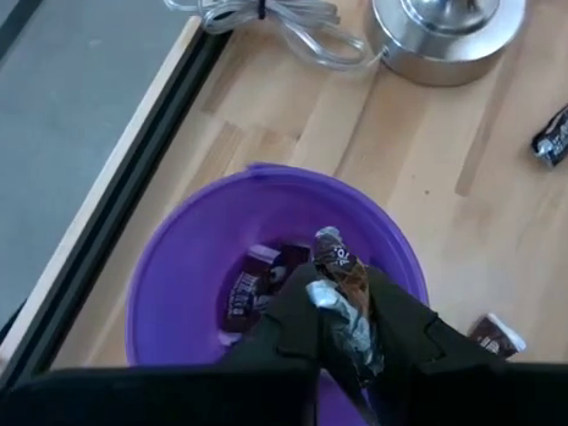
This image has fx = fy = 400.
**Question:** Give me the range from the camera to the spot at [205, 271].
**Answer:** ~0.268m.

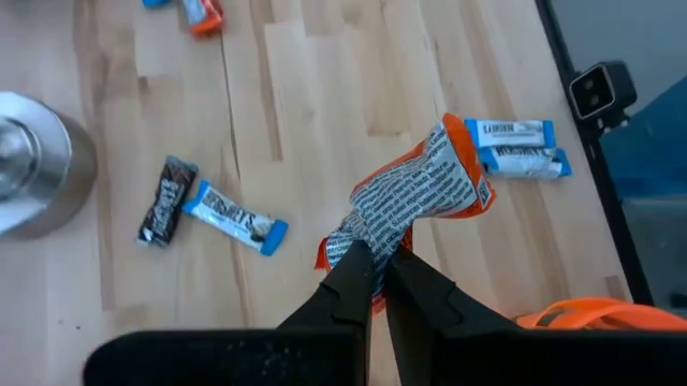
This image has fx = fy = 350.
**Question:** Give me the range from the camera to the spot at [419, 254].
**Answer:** ~0.334m.

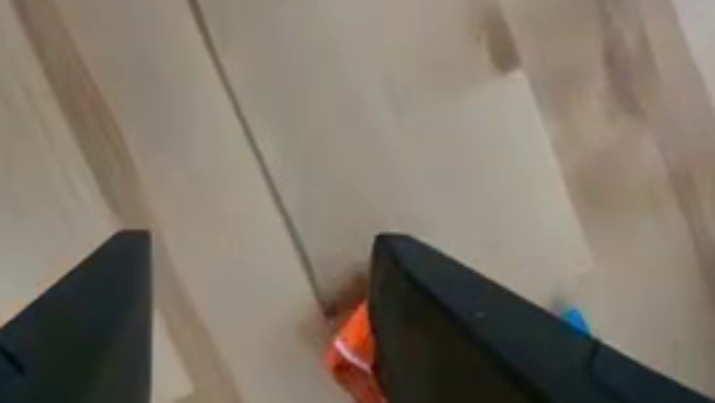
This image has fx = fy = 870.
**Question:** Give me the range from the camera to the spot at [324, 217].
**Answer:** ~0.258m.

